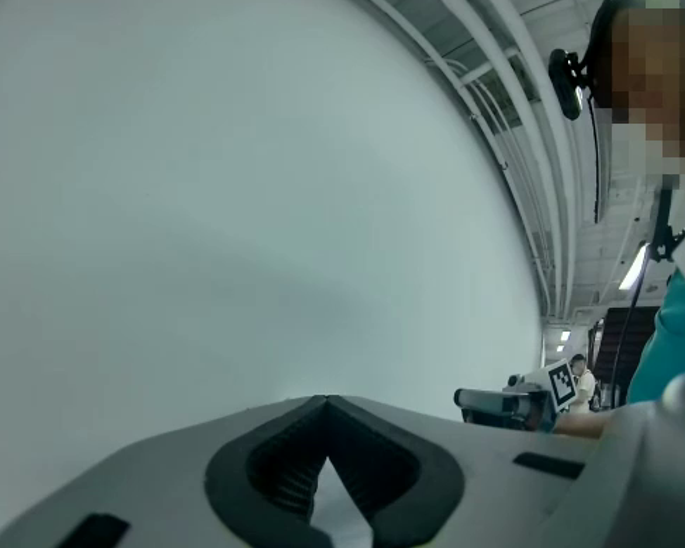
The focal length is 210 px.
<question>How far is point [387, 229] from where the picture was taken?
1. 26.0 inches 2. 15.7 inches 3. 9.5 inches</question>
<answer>2. 15.7 inches</answer>
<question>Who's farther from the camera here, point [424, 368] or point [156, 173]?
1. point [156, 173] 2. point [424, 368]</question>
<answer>2. point [424, 368]</answer>
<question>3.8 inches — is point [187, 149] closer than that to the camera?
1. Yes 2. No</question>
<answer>2. No</answer>
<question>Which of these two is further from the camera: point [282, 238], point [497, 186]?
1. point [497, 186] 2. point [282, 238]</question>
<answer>1. point [497, 186]</answer>
